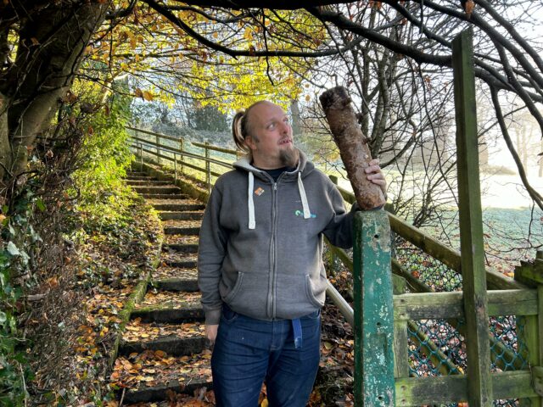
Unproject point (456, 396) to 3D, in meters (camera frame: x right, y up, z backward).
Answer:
(0.68, -0.70, -1.49)

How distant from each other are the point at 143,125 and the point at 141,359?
15.9 m

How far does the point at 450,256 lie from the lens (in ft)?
7.06

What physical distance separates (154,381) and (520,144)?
30.9 feet

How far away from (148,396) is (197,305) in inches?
52.4

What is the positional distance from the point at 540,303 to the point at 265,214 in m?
1.12

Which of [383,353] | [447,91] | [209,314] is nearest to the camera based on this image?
[383,353]

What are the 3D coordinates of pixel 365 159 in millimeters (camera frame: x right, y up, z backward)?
(324, 151, -1409)

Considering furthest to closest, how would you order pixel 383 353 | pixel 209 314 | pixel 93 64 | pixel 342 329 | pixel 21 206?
pixel 93 64
pixel 342 329
pixel 21 206
pixel 209 314
pixel 383 353

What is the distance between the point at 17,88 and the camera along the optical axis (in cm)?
224

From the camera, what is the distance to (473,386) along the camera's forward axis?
1459 mm

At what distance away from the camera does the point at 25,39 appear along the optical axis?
229 cm

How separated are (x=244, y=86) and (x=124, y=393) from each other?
5.36 meters

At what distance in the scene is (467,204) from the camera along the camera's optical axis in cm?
143

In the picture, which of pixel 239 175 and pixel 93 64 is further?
pixel 93 64

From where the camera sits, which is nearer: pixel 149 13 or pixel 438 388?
pixel 438 388

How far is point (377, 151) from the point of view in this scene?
4887mm

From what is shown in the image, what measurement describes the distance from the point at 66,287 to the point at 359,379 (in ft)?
6.82

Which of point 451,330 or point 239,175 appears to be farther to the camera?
point 451,330

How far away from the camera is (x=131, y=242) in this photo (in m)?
5.86

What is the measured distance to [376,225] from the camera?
143cm

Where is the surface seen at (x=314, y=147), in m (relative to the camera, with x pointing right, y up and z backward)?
(1.23, 1.63, -11.75)

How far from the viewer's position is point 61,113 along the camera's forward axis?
3045 mm
